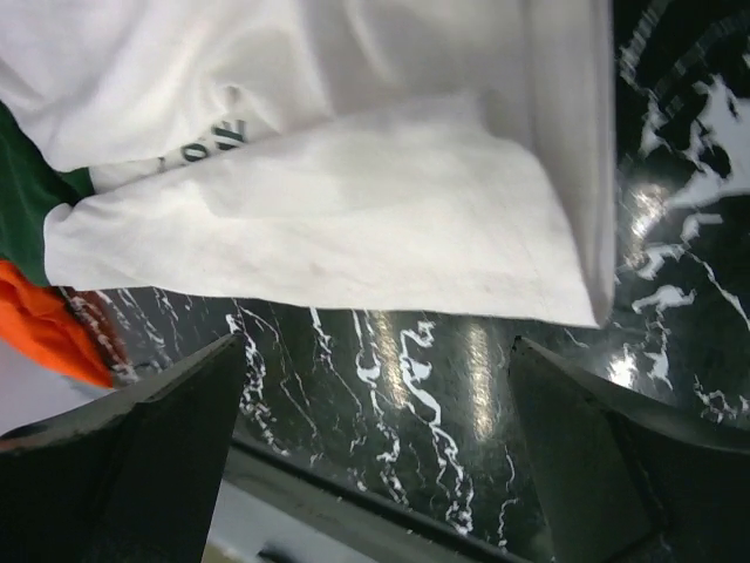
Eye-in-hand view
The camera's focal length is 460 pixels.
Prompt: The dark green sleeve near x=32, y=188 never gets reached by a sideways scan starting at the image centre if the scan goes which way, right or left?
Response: right

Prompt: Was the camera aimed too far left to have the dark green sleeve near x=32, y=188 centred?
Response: no

